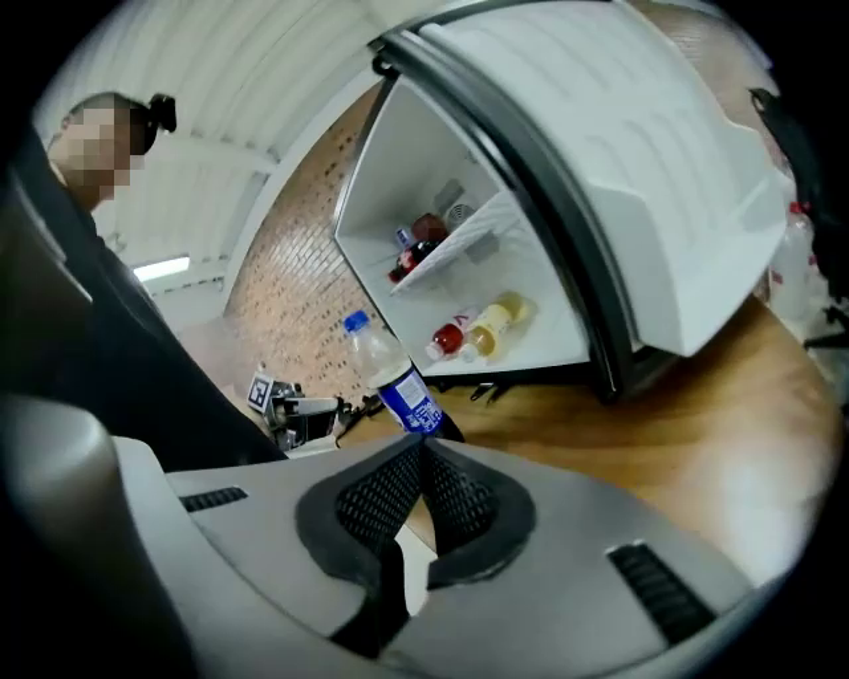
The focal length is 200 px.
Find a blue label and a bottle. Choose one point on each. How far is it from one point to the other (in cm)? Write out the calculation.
Blue label: at (407, 399), depth ≈ 22.8 cm
Bottle: at (381, 361), depth ≈ 22.6 cm
Difference across the image ≈ 5.5 cm
Depth difference = 22.8 − 22.6 = 0.2 cm
Total distance = √(difference across the image² + depth difference²) = √(5.5² + 0.2²) = 5.5 cm
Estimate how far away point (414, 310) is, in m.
0.52
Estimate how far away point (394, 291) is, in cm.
47.3
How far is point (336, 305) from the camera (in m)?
1.50
